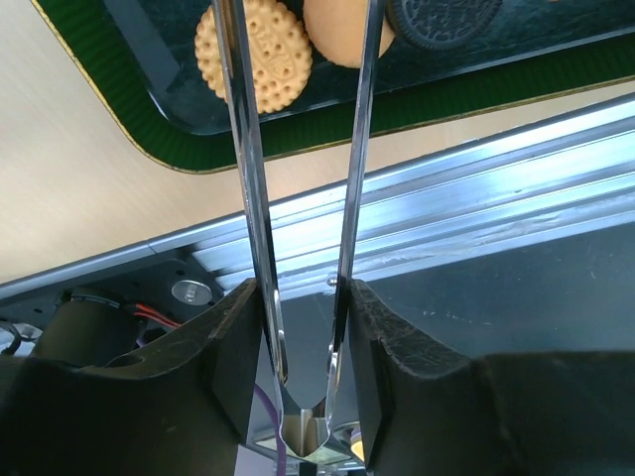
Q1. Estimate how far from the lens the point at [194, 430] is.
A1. 0.069 metres, roughly.

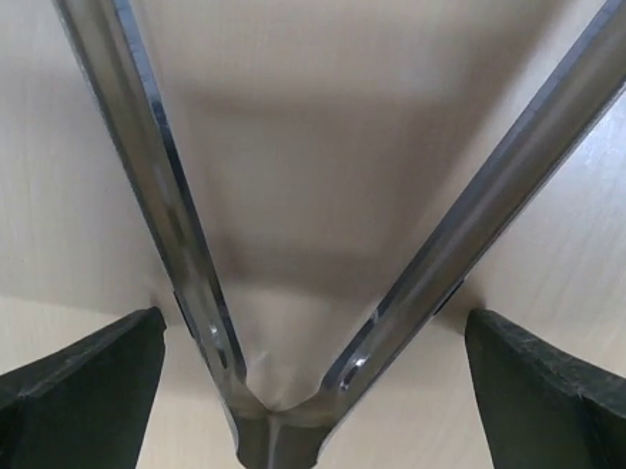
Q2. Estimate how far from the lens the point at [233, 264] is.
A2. 0.140 metres, roughly.

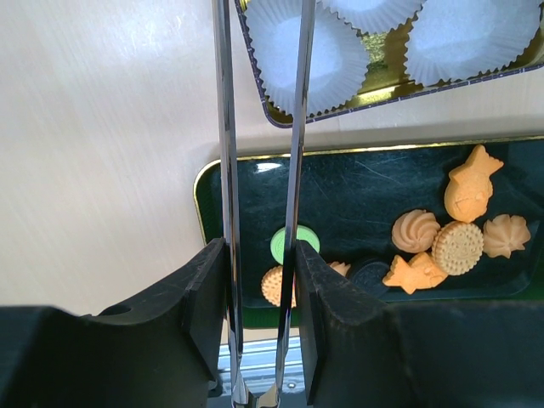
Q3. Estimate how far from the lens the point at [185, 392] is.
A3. 0.078 metres, roughly.

